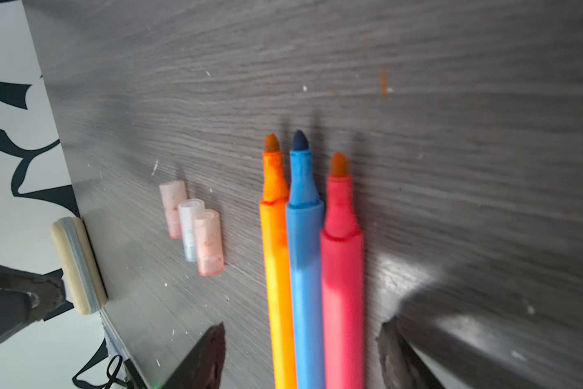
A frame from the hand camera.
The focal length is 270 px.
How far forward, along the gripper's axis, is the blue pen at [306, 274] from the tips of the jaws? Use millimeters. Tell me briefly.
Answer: The axial distance from the jaws to the blue pen at [306, 274] is 19 mm.
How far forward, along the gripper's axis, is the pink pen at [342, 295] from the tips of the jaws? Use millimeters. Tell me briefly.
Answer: The axial distance from the jaws to the pink pen at [342, 295] is 9 mm.
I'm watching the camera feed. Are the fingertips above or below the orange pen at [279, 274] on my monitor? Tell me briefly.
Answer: In the picture, the fingertips are below the orange pen at [279, 274].
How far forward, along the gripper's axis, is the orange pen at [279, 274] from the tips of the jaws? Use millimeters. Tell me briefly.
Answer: The axial distance from the jaws to the orange pen at [279, 274] is 27 mm.
